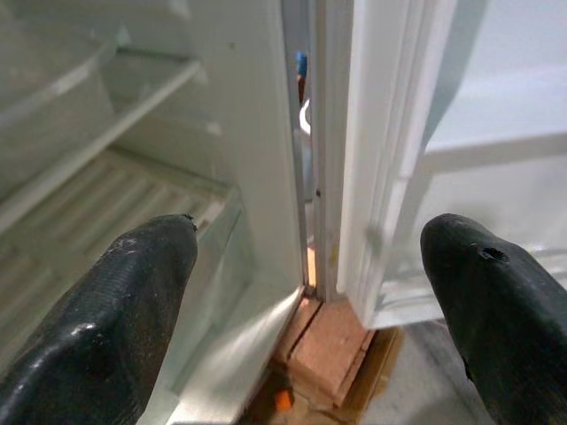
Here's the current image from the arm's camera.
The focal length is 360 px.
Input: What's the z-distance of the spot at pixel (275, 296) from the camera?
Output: Approximately 65.2 centimetres
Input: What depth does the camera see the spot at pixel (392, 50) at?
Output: Approximately 25.8 centimetres
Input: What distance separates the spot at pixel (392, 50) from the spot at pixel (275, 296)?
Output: Approximately 48.6 centimetres
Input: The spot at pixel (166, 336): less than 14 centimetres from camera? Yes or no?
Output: Yes
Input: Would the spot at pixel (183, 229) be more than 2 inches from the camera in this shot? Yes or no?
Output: Yes
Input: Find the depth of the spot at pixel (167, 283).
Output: Approximately 7.8 centimetres
